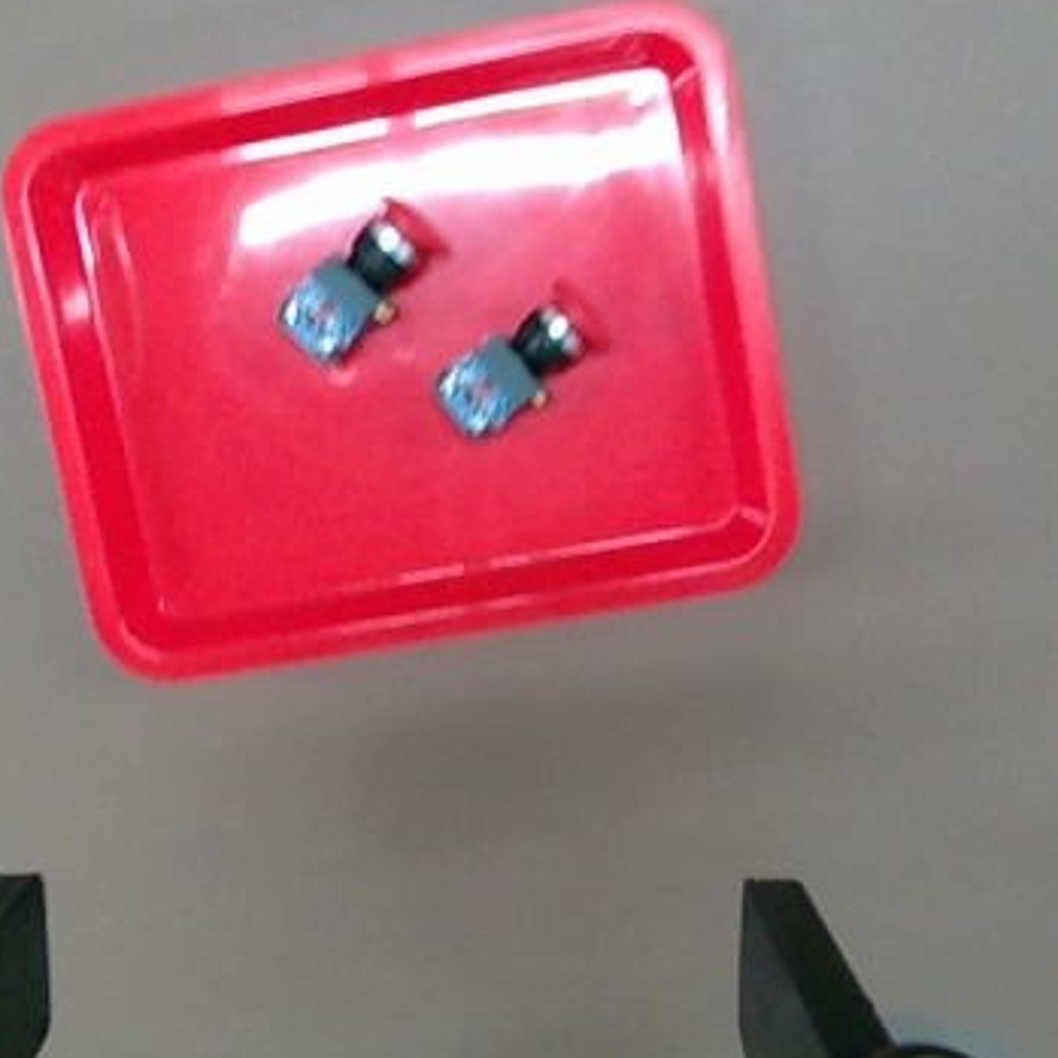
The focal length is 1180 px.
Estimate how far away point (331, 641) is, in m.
0.542
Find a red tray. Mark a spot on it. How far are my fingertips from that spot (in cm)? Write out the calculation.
Where the fingertips would meet: pixel (399, 903), depth ≈ 16.4 cm
Red tray: pixel (277, 507), depth ≈ 56.9 cm
Ahead = object depth − fingertip depth = 56.9 − 16.4 = 40.5 cm
Right of the fingertips ≈ -8.4 cm
Down from the fingertips ≈ -3.9 cm
Straight-line distance = √(ahead² + right² + down²) = √(40.5² + (-8.4)² + (-3.9)²) = 41.5 cm
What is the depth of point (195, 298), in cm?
56.0
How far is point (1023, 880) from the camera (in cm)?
56.7
